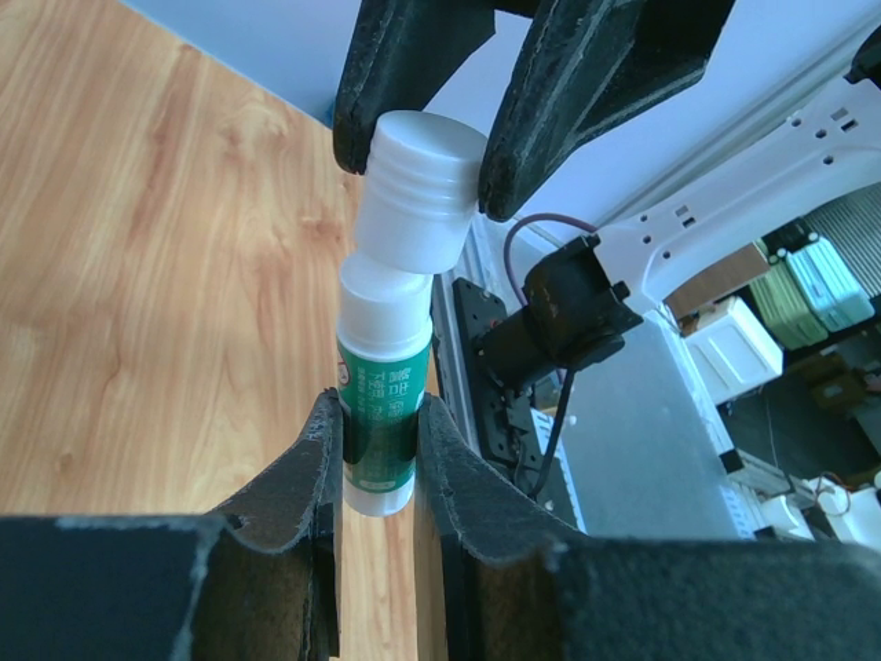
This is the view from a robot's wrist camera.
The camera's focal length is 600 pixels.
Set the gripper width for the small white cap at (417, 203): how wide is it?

Somewhere near 18mm.

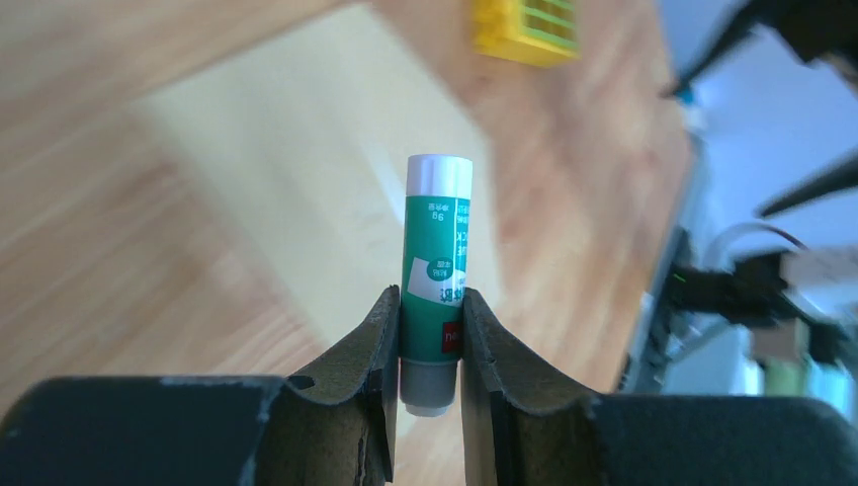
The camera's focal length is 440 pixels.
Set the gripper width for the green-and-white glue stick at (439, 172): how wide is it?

Somewhere near 18mm.

